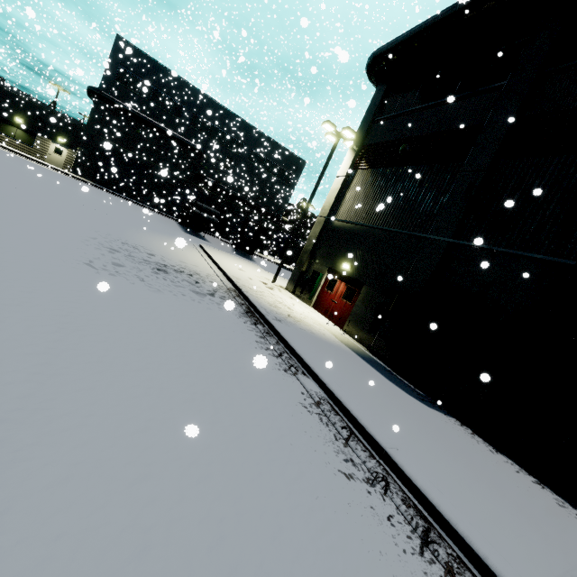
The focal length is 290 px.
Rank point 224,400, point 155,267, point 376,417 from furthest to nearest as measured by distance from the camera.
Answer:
point 155,267 → point 376,417 → point 224,400

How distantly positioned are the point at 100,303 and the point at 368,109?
17251mm

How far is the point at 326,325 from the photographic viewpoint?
12.6 metres

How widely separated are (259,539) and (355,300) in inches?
438

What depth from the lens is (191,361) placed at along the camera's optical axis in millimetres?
5254

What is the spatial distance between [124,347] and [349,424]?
4208mm

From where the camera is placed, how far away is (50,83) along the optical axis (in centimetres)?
4156

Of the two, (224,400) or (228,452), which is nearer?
(228,452)

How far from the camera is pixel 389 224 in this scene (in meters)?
12.8

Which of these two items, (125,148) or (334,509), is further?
(125,148)

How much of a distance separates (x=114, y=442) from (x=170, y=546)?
3.95ft

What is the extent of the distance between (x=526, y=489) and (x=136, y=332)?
808cm

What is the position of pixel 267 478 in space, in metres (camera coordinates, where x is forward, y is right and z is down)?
(3.44, -0.25, 2.26)

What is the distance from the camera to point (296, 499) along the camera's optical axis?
10.9 ft

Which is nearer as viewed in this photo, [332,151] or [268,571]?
[268,571]

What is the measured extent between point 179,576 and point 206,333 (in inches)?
192

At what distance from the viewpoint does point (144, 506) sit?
8.31 ft

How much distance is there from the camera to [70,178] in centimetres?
2805

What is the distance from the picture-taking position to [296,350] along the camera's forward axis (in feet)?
24.8

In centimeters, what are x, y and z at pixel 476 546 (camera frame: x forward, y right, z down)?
(345, 224, 308)

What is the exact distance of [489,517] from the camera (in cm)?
418

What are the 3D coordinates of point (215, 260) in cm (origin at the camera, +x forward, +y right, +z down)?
(1656, -422, -163)

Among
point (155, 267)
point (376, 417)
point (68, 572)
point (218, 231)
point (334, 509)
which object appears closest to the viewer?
point (68, 572)
